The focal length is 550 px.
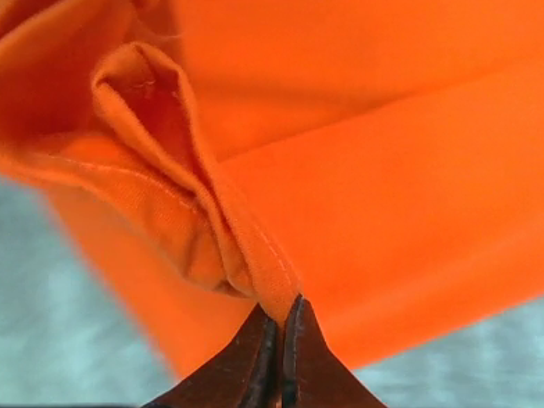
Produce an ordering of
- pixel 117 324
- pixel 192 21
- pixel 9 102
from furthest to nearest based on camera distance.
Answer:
pixel 117 324, pixel 192 21, pixel 9 102

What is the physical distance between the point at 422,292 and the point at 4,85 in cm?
18.1

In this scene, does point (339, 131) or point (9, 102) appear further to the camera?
point (339, 131)

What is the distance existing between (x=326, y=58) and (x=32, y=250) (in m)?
0.14

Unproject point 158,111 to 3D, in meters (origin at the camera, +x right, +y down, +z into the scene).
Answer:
(-0.027, -0.022, 0.135)

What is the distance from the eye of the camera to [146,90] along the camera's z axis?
0.13m

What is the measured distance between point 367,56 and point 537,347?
0.513 feet

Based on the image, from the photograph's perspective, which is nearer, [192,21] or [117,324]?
[192,21]

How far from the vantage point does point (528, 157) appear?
0.23 m

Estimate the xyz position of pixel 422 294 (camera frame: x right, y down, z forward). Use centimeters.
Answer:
(6.7, 4.0, 23.6)

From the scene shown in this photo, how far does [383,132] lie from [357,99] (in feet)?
0.06

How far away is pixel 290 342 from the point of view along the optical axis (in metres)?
0.11

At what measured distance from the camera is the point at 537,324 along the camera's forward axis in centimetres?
24.5

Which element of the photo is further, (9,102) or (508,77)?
(508,77)

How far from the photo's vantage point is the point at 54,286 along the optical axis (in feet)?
0.75

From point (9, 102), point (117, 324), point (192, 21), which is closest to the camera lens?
point (9, 102)

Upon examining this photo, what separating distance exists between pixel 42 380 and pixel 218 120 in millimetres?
135

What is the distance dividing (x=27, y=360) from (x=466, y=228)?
0.645 feet

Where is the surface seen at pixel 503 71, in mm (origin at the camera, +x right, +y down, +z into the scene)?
(96, -55, 225)

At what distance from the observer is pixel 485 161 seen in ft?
0.75

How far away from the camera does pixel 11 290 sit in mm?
228

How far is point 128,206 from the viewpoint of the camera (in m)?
0.13

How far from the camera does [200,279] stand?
0.429 feet
